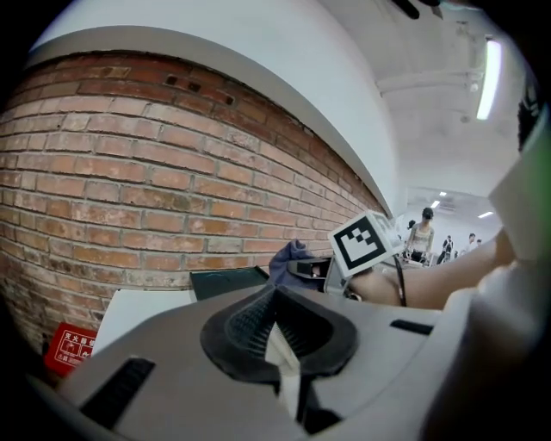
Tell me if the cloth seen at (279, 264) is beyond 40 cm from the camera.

no

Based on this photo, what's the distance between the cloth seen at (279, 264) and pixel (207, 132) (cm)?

around 41.4 cm

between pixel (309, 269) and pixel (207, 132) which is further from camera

pixel (207, 132)

